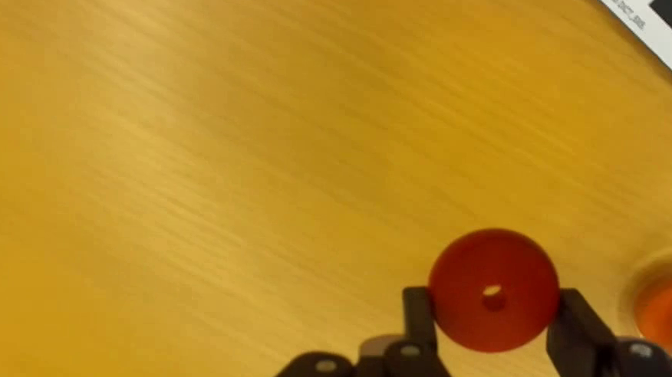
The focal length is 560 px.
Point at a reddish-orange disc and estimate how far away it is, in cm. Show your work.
Position in the image: (492, 277)
Opposite edges: (433, 302), (557, 277)
Size in pixels = √((557 − 433)² + (302 − 277)²) = 126 px
Physical size ≈ 3.4 cm
Depth = focal length × physical size ÷ size in pixels = 560 × 3.4 ÷ 126 = 15.1 cm
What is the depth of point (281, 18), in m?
0.23
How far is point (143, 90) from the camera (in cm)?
25.4
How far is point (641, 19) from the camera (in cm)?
20.9
